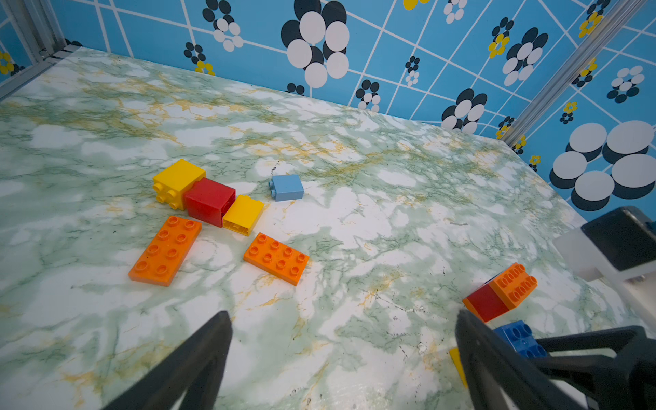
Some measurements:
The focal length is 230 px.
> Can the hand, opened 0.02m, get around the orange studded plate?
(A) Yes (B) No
(B) No
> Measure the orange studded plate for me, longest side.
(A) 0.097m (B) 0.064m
(B) 0.064m
